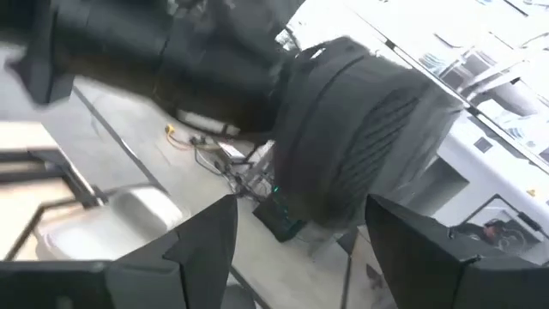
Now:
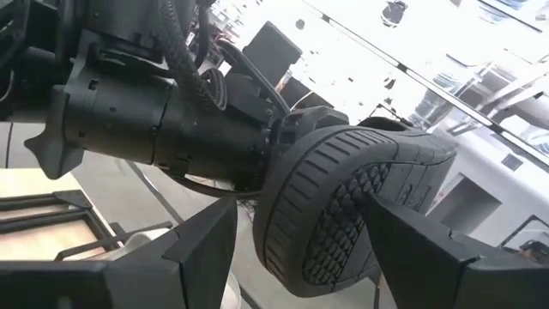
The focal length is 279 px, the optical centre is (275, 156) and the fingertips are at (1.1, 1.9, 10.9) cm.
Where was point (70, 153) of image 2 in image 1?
[59, 79]
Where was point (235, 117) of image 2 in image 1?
[243, 54]
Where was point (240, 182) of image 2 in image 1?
[245, 127]
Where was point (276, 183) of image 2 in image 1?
[299, 112]
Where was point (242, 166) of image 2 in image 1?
[248, 109]
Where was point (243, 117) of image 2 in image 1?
[252, 54]
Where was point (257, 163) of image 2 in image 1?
[266, 104]
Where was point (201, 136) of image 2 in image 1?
[207, 70]
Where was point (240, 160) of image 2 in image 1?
[246, 102]
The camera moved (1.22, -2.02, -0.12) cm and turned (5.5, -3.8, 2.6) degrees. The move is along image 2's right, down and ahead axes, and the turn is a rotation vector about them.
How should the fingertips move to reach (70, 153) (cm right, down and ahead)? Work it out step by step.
Same point in image 1: (59, 79)
Lens distortion: small
With the camera's turn undone = (59, 79) rotated by (-5.5, 3.8, -2.6) degrees = (88, 119)
Shift in y = 119 - 153 = -34 px
Pixels from centre = 119 - 156 = -37 px
Depth = (focal length × move down - pixels from centre × move ahead) / shift = (279 × (-2.02) - (-37) × (-0.12)) / (-34) = (-563.58 - 4.44) / (-34) = -568.02 / (-34) = 16.7 cm
Right of the camera = (x - centre x) × depth / focal length = (70 - 275) × 16.7 / 279 = -12.3 cm
Down from the camera = (y - centre y) × depth / focal length = (153 - 156) × 16.7 / 279 = -0.2 cm
Offset = (right, down, depth) - fingertips = (-12.3, -0.2, 16.7) - (1.1, 1.9, 10.9) = (-13.4, -2.1, 5.8) cm
Between the fingers? no
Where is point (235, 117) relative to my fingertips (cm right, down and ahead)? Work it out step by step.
Same point in image 1: (243, 54)
Lens distortion: small
With the camera's turn undone = (243, 54) rotated by (-5.5, 3.8, -2.6) degrees = (258, 85)
Shift in y = 85 - 117 = -32 px
Pixels from centre = 85 - 156 = -71 px
Depth = (focal length × move down - pixels from centre × move ahead) / shift = (279 × (-2.02) - (-71) × (-0.12)) / (-32) = (-563.58 - 8.52) / (-32) = -572.1 / (-32) = 17.9 cm
Right of the camera = (x - centre x) × depth / focal length = (235 - 275) × 17.9 / 279 = -2.6 cm
Down from the camera = (y - centre y) × depth / focal length = (117 - 156) × 17.9 / 279 = -2.5 cm
Offset = (right, down, depth) - fingertips = (-2.6, -2.5, 17.9) - (1.1, 1.9, 10.9) = (-3.7, -4.4, 7.0) cm
Between the fingers? no
